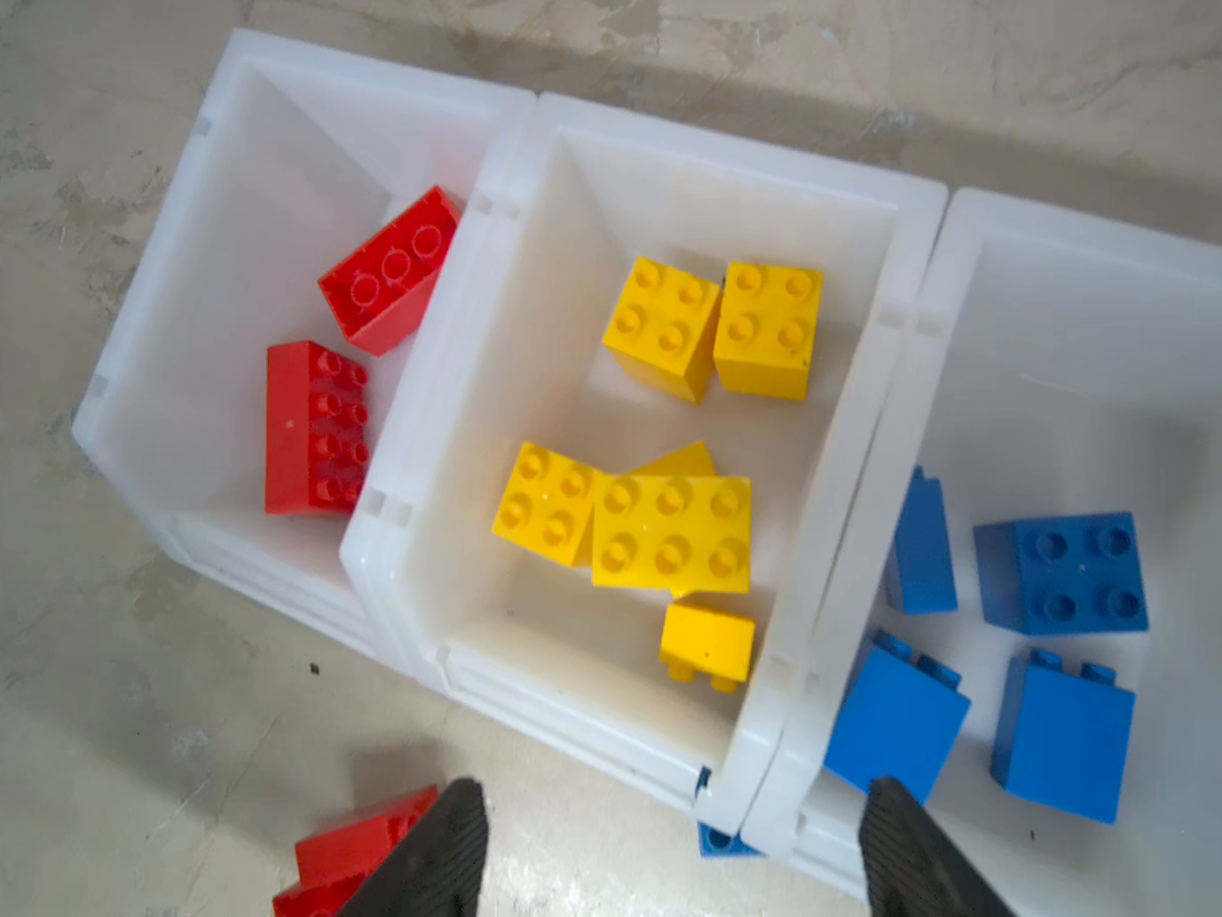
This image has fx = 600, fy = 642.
Input: To reach the red lego located at (314, 418), which way would the blue lego brick located at (1060, 566) need to slide across the image, right or left?
Output: left
Input: In screen terms, is the blue lego brick located at (1060, 566) up or down from the red lego located at (314, 418)?
Output: down
